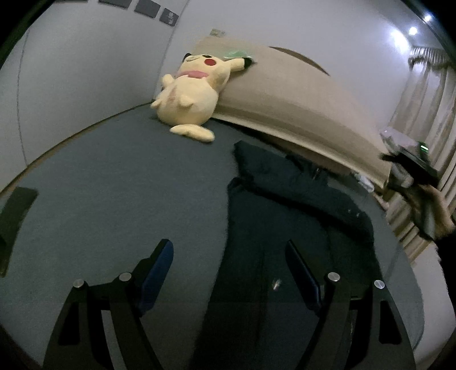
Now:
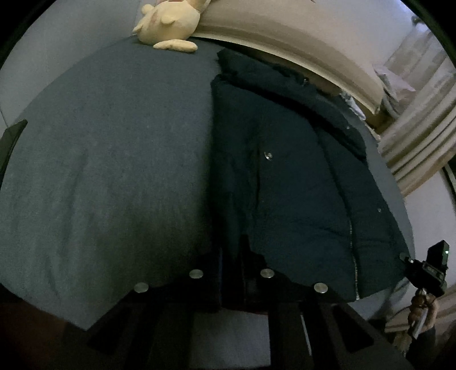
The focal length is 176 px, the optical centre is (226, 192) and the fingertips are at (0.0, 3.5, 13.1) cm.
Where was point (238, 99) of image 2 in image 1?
[253, 210]
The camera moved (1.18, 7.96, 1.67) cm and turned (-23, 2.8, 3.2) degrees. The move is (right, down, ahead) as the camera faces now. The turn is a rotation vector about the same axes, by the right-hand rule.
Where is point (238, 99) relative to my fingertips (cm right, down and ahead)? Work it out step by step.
Match in image 1: (253, 210)
Lens distortion: too large to triangulate
Estimated depth ≈ 28.0 cm
Right of the camera ≈ 2.1 cm
Down from the camera ≈ -16.6 cm
Offset = (right, down, depth) - fingertips = (2.1, -16.6, 28.0) - (0.0, 3.5, 13.1) = (2.1, -20.1, 14.9) cm
Between the fingers? no
